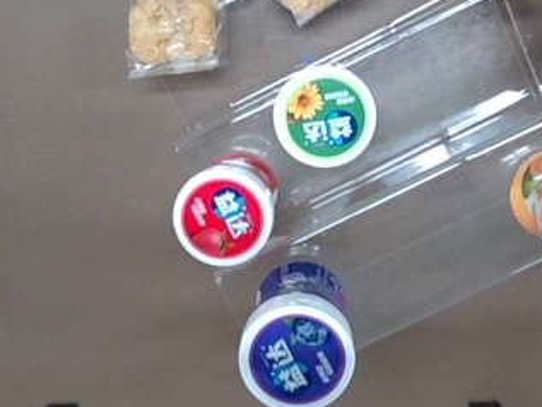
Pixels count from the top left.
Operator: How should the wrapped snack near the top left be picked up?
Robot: Gently, so it doesn't crumble
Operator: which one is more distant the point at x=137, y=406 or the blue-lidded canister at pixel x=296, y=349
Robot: My answer is the point at x=137, y=406.
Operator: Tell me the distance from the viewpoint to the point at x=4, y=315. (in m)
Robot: The point at x=4, y=315 sits about 0.576 metres away.
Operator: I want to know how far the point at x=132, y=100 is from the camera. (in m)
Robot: Maybe 0.531 metres.
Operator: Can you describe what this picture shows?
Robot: Several small containers with colourful round lids sit on and around a clear plastic tray on a brownish surface, with wrapped snacks near the top.
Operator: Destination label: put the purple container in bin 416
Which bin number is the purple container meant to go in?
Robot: It should go in bin 416.
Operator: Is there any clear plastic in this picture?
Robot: Yes, there is
